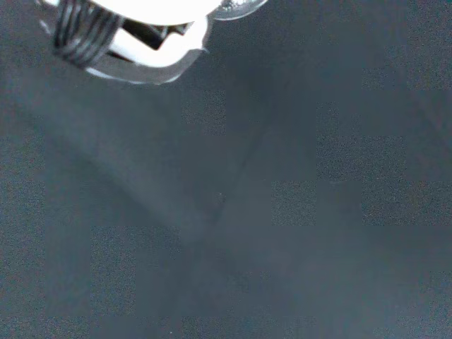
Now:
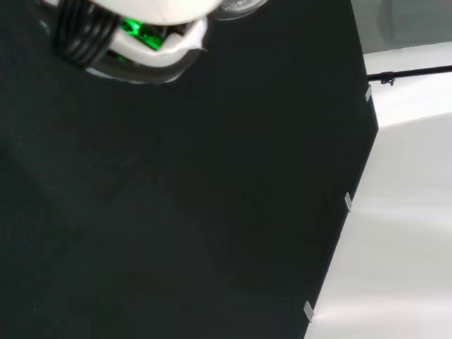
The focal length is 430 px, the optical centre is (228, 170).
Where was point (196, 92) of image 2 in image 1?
[281, 86]
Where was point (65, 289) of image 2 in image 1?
[196, 308]
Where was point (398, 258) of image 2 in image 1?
out of view
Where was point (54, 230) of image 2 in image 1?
[173, 250]
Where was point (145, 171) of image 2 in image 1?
[247, 176]
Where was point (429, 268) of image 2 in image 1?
out of view
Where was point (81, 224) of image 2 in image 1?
[197, 240]
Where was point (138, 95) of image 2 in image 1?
[223, 102]
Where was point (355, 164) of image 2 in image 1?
out of view
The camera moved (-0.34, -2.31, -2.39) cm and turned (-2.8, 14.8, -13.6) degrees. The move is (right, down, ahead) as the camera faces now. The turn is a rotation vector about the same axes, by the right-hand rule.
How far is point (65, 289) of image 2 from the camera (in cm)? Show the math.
Same point in image 1: (196, 308)
Lens distortion: small
Corrected for the turn = (196, 308) rotated by (2.8, -14.8, 13.6) degrees = (50, 268)
Parallax in y = 268 - 289 = -21 px
Pixels from centre = 268 - 170 = 98 px
Depth = (focal length * move down - pixels from centre * move ahead) / parallax = (430 * (-2.31) - 98 * (-2.39)) / (-21) = (-993.3 - (-234.22)) / (-21) = -759.08 / (-21) = 36.1 cm
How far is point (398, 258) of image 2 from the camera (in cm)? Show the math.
Same point in image 1: out of view, so can't triangulate
Depth ~ 78.0 cm
